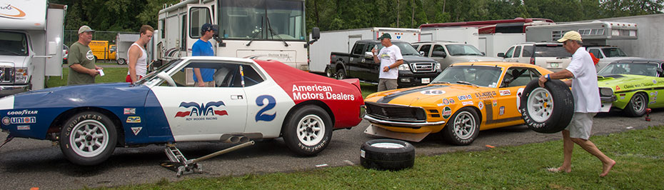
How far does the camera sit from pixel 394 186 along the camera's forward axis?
209 inches

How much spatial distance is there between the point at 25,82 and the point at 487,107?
9.92m

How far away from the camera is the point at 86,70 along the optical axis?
7.77 m

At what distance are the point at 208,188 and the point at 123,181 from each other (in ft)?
3.19

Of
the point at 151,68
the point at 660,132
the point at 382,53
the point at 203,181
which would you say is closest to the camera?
the point at 203,181

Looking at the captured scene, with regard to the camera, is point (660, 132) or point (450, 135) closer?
point (450, 135)

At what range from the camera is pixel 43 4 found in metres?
12.4

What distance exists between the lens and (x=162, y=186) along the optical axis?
5152 millimetres

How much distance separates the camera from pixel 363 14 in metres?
46.3

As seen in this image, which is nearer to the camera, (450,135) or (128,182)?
(128,182)

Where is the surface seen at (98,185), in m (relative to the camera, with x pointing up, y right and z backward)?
(-0.89, -2.30, -5.22)

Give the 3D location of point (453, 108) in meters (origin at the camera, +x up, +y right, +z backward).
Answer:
(-0.19, 1.74, -7.66)

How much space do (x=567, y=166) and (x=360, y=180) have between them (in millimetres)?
2398

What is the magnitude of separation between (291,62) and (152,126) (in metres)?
6.41

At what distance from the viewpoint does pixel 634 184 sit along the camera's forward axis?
5527 mm

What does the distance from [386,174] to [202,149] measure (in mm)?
2825

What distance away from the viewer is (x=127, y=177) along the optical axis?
18.3 feet

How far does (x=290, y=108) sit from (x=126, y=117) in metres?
1.96

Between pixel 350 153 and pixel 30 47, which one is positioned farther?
pixel 30 47

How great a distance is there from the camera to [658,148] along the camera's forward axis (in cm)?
748

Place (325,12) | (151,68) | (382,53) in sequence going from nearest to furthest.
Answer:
(382,53), (151,68), (325,12)

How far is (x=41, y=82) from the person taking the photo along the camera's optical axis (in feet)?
43.5

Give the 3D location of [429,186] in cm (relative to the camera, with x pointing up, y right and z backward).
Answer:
(-92, 98, -537)
